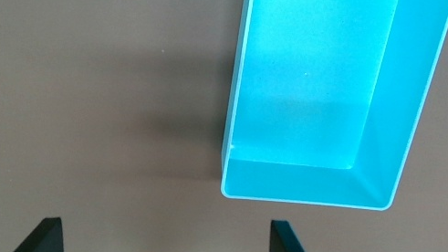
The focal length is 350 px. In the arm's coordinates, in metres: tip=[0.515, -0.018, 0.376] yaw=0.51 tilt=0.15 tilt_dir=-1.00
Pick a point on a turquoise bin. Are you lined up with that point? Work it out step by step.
Turquoise bin: at (424, 64)
Where the gripper would land: (180, 74)
Error right in the image ≈ 0.306 m
Error up in the image ≈ 0.027 m
Image right, in the arm's axes = (cos(yaw), sin(yaw)) = (cos(0.51), sin(0.51)) = (0.873, 0.488)
Image up, in the arm's axes = (-sin(yaw), cos(yaw)) = (-0.488, 0.873)
Move = error right × image right + error up × image up = 0.306 × (0.873, 0.488) + 0.027 × (-0.488, 0.873) = (0.254, 0.173) m
Goal = tip + move = (0.515, -0.018) + (0.254, 0.173) = (0.769, 0.155) m
Length of the move = √(0.254² + 0.173²) = 0.307 m
Lined up (within 0.02 m)? 0.307 ≥ 0.02, so no
